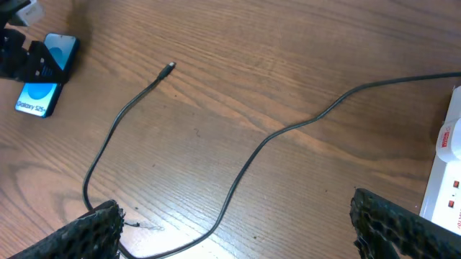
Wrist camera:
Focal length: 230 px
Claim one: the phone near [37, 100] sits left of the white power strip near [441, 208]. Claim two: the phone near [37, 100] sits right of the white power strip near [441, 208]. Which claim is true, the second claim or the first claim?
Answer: the first claim
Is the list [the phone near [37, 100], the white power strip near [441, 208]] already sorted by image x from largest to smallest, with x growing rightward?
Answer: no
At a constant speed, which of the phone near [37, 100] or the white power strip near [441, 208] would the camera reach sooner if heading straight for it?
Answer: the white power strip
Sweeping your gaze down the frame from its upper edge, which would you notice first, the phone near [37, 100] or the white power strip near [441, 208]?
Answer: the phone
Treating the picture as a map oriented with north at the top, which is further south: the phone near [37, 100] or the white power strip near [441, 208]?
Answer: the white power strip
